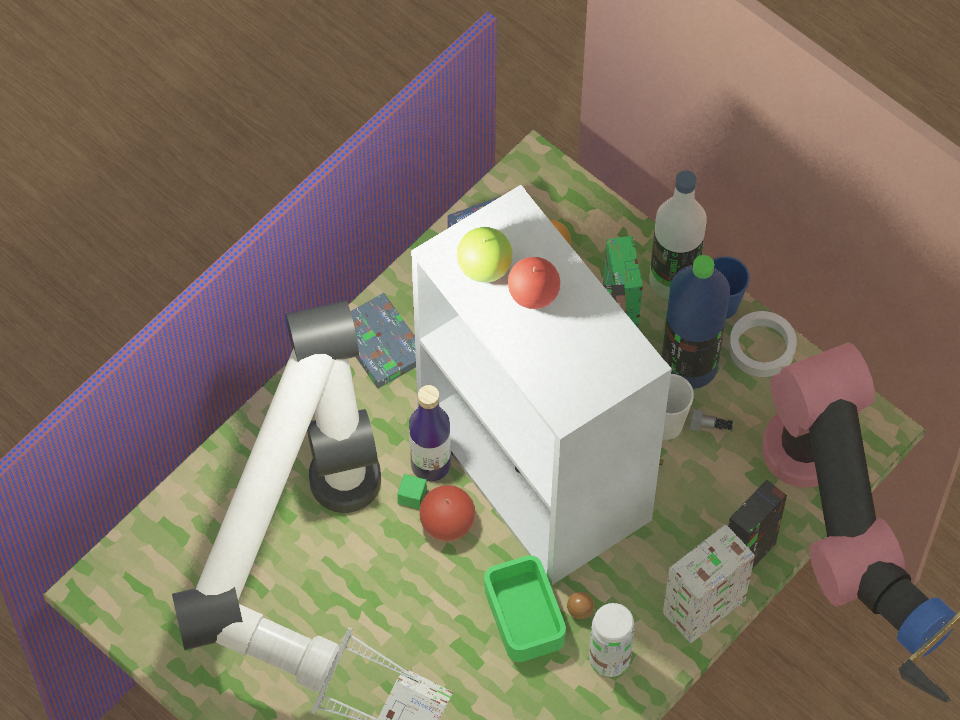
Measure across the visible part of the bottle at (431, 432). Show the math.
True size ≈ 5.8 cm
Endpoints: (409, 434), (449, 432)
Size in pixels = √((449 - 409)² + (434 - 432)²) = 40 px
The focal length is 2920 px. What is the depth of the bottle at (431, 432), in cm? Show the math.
Distance from the camera = focal length · true size / size in pixels = 2920 · 5.8 / 40 = 423.4 cm
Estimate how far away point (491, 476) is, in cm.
436.7
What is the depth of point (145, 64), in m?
5.706
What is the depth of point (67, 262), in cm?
550.2
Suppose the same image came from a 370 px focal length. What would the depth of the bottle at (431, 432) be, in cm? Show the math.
Distance from the camera = focal length · true size / size in pixels = 370 · 5.8 / 40 = 53.6 cm
